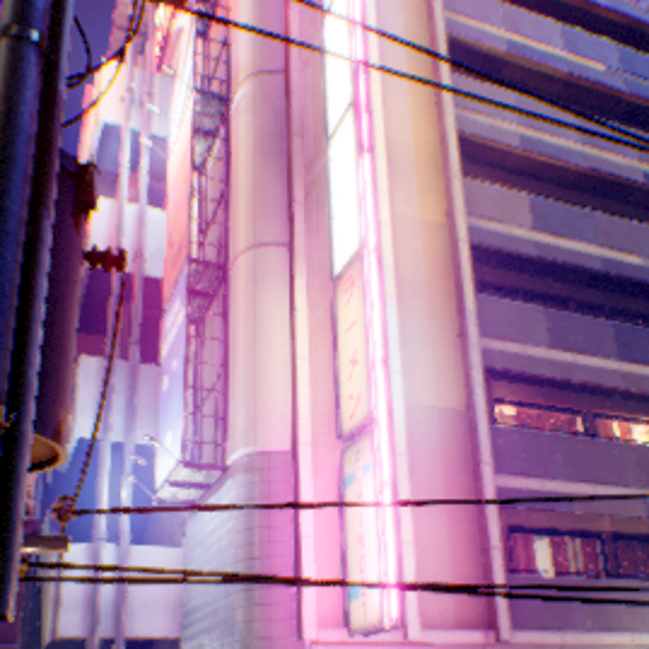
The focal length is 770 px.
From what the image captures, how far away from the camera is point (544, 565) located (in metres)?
19.5

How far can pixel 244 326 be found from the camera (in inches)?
616

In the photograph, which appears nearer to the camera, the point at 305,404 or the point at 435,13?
the point at 305,404

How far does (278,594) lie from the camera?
1288cm

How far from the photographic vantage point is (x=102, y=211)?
20955mm

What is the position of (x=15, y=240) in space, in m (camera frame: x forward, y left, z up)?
(3.25, 1.26, 0.32)

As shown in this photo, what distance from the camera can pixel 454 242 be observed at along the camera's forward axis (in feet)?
59.2

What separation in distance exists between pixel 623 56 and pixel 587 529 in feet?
46.7

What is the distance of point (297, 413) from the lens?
46.9 feet

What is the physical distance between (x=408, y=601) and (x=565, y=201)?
43.7ft

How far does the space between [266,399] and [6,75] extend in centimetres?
1138

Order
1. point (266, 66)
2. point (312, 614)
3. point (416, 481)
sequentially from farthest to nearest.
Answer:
point (266, 66), point (416, 481), point (312, 614)

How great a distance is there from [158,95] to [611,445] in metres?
15.8

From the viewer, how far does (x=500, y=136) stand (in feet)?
66.7

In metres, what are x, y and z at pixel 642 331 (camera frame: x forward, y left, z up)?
(19.24, -7.82, -0.31)

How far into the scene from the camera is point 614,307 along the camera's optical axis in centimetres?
2130

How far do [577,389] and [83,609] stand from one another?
42.5 feet

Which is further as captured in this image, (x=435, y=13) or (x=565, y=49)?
(x=565, y=49)

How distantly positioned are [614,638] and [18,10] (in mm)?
15396

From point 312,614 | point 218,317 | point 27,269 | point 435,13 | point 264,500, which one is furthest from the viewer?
point 435,13

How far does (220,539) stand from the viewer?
14.7 metres

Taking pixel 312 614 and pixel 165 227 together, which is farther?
pixel 165 227

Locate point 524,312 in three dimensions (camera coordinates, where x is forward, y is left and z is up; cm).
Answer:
(1796, -458, 15)
